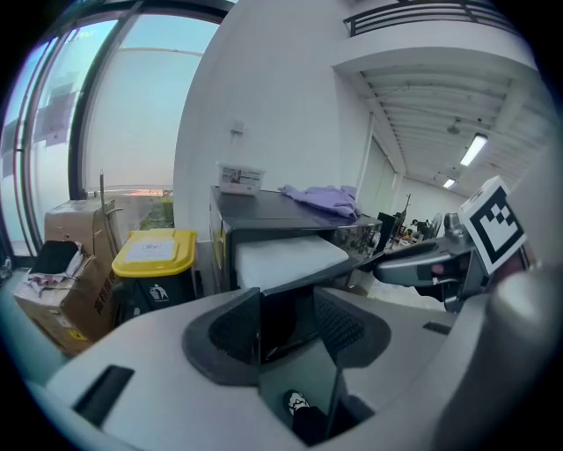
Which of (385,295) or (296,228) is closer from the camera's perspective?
(296,228)

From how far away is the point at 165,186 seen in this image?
2.633ft

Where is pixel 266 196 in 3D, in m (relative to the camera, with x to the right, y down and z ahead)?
(-0.064, -0.098, 0.465)

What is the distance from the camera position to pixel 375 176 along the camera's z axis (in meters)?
2.65

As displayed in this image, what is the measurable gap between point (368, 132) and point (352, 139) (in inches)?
23.64

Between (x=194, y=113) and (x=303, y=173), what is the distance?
0.97m

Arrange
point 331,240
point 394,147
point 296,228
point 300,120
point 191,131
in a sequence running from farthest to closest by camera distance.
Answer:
point 394,147
point 300,120
point 191,131
point 331,240
point 296,228

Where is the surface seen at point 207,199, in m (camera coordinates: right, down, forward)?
(-0.510, -0.164, 0.801)

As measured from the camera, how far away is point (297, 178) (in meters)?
1.18

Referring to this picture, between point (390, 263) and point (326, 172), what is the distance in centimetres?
143.8

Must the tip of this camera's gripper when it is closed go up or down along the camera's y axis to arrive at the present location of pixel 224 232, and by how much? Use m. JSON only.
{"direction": "up", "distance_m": 0.041}

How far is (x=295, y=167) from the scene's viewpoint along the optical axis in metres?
1.12

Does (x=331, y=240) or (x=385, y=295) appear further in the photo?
(x=385, y=295)

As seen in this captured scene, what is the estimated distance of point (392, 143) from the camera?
235.6cm

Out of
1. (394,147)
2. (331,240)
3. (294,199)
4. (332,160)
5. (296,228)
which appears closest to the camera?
(296,228)

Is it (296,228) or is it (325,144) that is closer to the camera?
(296,228)

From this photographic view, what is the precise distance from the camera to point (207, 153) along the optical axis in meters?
0.70

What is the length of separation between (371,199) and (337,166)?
83.27 inches

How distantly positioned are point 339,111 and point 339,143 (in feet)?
1.26

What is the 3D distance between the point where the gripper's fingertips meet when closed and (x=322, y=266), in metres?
0.05

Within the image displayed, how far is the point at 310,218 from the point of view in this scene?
28.4 cm

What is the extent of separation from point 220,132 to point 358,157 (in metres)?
1.89

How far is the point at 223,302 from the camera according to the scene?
0.07 m

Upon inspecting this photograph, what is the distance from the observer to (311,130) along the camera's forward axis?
108.0 centimetres

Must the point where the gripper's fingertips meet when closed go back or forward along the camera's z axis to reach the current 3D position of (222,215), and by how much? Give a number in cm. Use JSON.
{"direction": "forward", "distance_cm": 9.4}

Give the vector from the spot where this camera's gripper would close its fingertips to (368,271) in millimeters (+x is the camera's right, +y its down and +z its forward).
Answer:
(107, 12, 47)

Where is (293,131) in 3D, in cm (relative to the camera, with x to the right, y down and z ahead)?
(8.0, -78.0, 98.2)
